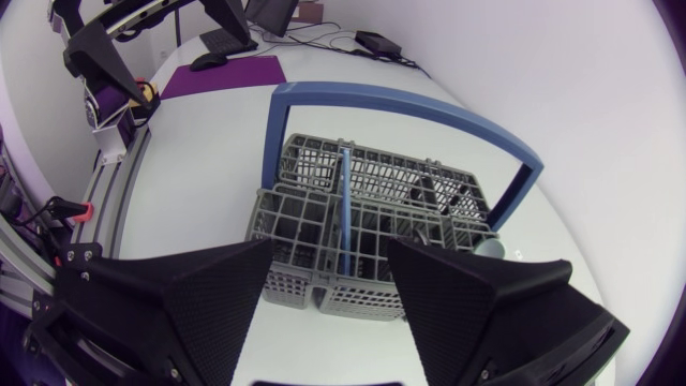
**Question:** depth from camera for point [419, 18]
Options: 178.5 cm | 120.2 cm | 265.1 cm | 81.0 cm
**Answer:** 81.0 cm

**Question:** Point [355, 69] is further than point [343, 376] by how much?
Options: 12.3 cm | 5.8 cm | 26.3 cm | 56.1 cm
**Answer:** 56.1 cm

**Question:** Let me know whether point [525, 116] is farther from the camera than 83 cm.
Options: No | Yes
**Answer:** No

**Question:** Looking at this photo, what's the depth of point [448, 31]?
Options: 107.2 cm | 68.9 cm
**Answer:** 68.9 cm

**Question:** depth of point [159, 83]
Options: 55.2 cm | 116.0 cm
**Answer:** 55.2 cm

